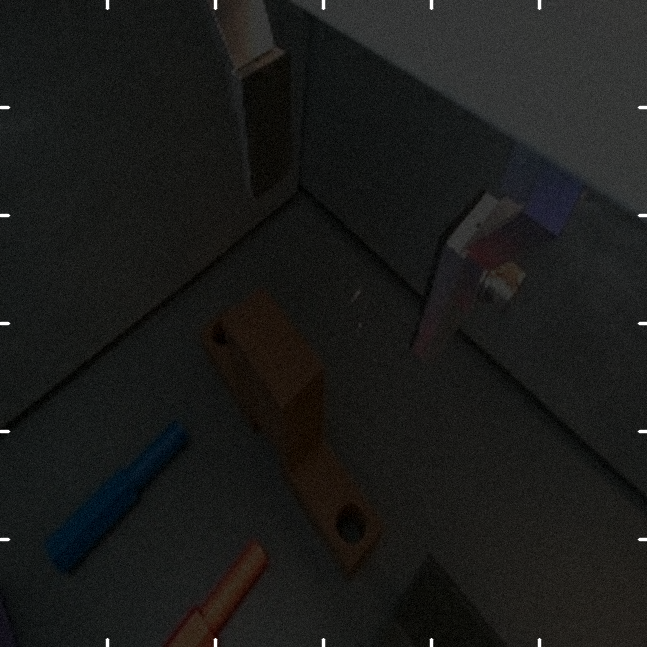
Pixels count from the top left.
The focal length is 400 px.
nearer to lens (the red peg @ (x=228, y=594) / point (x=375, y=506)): the red peg @ (x=228, y=594)
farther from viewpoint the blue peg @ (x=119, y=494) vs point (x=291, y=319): point (x=291, y=319)
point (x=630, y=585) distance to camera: 26.2 centimetres
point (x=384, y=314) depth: 36.7 centimetres
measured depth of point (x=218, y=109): 38.4 centimetres
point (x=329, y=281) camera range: 38.6 centimetres
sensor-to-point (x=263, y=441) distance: 30.9 centimetres
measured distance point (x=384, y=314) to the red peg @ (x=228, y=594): 21.7 centimetres
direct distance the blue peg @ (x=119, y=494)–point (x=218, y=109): 27.3 centimetres
